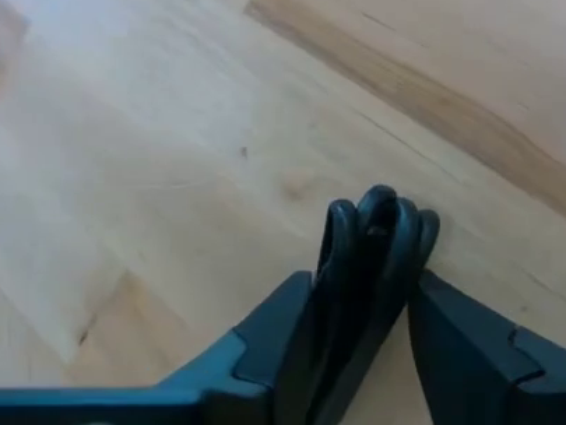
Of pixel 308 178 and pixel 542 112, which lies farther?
pixel 308 178

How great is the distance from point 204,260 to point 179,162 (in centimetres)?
3.1

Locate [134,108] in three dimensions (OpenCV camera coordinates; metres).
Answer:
(-0.047, -0.034, 0.152)

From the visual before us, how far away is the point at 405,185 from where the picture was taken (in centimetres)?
11.3

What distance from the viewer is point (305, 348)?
80mm

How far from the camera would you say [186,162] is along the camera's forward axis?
0.142 m

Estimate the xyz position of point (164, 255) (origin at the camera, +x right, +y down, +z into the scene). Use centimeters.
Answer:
(-3.6, 1.3, 14.4)

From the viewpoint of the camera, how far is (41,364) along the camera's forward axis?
16.4 centimetres

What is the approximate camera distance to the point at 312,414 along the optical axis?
0.109 metres

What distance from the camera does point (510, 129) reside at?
0.339 ft

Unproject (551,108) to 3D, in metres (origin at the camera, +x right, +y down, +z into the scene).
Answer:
(0.062, -0.024, 0.100)

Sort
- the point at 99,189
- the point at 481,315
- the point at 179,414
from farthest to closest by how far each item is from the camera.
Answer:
the point at 99,189 > the point at 481,315 > the point at 179,414

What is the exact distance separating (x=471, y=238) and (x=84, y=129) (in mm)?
130

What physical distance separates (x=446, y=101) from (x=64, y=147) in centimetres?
12.8

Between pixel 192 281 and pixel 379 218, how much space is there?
0.063 m

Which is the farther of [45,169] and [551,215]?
[45,169]

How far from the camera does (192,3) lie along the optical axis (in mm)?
145

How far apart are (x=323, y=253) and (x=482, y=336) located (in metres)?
0.048

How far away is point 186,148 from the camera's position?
14.3cm

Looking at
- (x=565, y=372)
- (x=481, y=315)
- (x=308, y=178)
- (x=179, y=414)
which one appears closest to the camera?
(x=179, y=414)

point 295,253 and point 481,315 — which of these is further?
point 295,253

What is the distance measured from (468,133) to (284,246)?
5.7 cm

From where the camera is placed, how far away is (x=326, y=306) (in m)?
0.105
